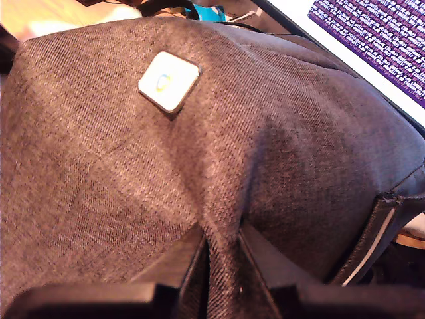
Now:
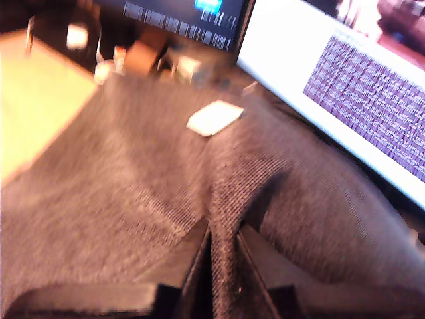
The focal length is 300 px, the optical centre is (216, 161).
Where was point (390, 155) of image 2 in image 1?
[398, 85]
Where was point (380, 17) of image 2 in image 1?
out of view
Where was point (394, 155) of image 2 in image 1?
[403, 85]
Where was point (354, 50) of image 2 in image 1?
out of view
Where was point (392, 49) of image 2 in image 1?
out of view
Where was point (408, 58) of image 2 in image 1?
out of view
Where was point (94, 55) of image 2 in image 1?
out of view
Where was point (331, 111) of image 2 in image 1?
[338, 37]
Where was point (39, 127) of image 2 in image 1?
hidden
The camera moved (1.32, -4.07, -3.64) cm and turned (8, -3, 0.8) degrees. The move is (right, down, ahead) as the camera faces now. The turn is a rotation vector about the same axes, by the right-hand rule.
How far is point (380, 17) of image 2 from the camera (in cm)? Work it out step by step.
Match in image 1: out of view, so can't triangulate
Depth ≈ 40.2 cm
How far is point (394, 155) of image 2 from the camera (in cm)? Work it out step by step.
Match in image 1: (403, 85)
Lens distortion: small
With the camera's turn undone = (403, 85) rotated by (-8, 3, -0.8) degrees = (419, 124)
Disparity in y = 124 - 155 = -31 px
Pixels from centre = 124 - 161 = -37 px
Depth = (focal length · move down - pixels from centre · move ahead) / disparity = (300 · (-4.07) - (-37) · (-3.64)) / (-31) = (-1221 - 134.68) / (-31) = -1355.68 / (-31) = 43.7 cm
